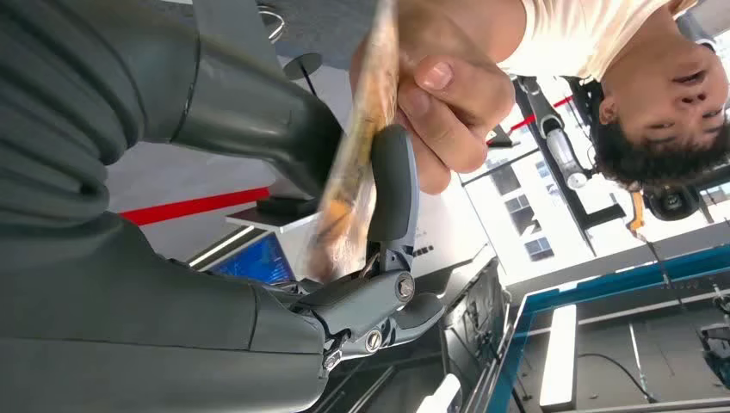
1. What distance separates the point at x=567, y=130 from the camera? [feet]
5.1 ft
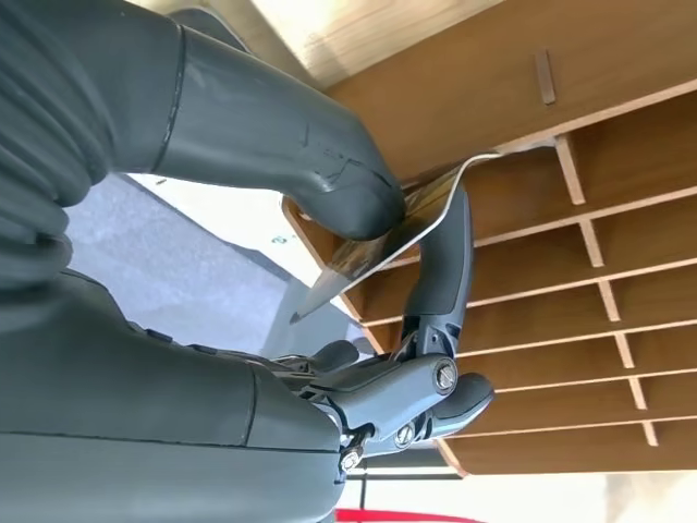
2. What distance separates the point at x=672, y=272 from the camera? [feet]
0.6 ft
